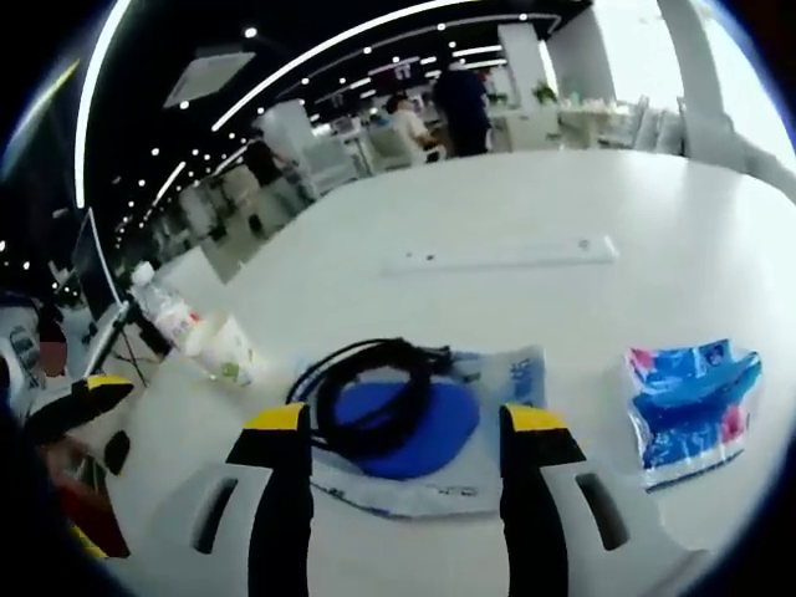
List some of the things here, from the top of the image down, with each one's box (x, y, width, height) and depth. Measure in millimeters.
white office chair: [506, 108, 54, 44], 2139 mm
white office chair: [368, 127, 57, 45], 2013 mm
white office chair: [300, 137, 59, 63], 2449 mm
white paper cup: [184, 313, 71, 74], 196 mm
black coiled cable: [286, 338, 167, 123], 155 mm
white plastic packet: [311, 346, 235, 171], 118 mm
blue oval pouch: [335, 382, 144, 98], 155 mm

